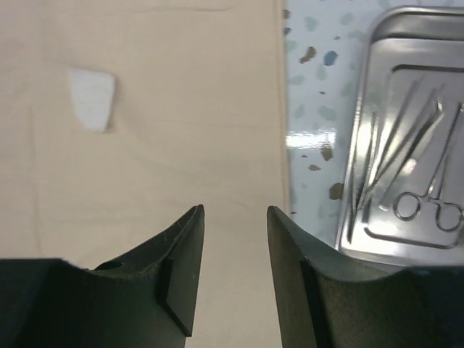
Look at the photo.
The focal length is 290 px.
The gripper needs to line up with the beige cloth @ column 196, row 137; what side-to-side move does that take? Tell me briefly.
About 1.7 inches left, I think.
right shift needed to reach the small rectangular steel tray @ column 416, row 43?
yes
Quick check: fingertips to the beige cloth @ column 196, row 137, along the approach axis, how far? Tell me briefly.
5.9 inches in the pointing direction.
